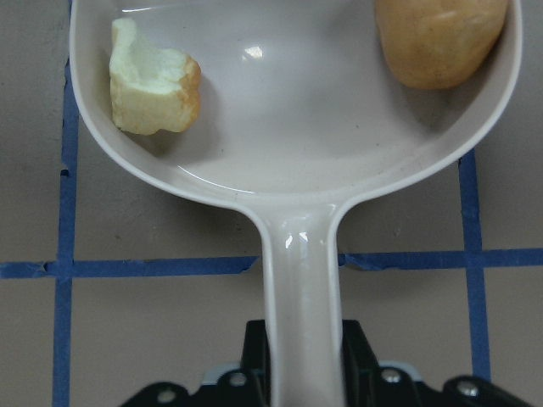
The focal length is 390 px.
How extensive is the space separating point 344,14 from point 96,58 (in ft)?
0.47

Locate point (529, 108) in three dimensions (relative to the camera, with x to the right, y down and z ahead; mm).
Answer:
(151, -56, 232)

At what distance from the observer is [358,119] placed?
23.0 centimetres

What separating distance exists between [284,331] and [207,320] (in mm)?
89

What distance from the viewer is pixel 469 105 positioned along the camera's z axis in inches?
8.12

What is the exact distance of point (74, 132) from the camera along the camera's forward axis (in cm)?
24.2

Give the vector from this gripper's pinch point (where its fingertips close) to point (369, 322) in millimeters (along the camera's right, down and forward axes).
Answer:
(42, 10, 62)

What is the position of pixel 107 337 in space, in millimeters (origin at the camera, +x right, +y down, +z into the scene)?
(-96, 78, 227)

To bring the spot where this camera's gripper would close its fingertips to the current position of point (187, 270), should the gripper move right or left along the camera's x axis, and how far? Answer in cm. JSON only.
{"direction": "left", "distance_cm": 6.2}

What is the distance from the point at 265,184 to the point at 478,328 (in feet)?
0.47

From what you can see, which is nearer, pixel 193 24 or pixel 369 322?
pixel 369 322

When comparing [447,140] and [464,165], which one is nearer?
[447,140]

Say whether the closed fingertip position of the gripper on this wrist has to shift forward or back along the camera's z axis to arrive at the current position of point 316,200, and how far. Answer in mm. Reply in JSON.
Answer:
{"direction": "forward", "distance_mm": 21}

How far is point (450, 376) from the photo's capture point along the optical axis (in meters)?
0.22

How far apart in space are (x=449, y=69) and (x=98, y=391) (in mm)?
257

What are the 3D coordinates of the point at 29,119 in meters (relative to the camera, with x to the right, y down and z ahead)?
(-0.151, -0.052, 0.244)

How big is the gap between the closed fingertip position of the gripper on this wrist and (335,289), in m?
0.03

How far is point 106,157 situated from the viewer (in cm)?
23.9

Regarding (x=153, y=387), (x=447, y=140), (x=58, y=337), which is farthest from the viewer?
(x=58, y=337)

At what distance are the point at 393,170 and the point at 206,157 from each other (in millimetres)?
107

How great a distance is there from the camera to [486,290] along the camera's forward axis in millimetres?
222

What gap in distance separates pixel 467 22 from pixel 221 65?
13.4 cm

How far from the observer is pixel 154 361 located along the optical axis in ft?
0.74

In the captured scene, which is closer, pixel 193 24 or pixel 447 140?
pixel 447 140

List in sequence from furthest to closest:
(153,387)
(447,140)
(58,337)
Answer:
(58,337) > (447,140) > (153,387)

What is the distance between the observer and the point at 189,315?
22.7 centimetres

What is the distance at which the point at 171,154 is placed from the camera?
23.0 centimetres
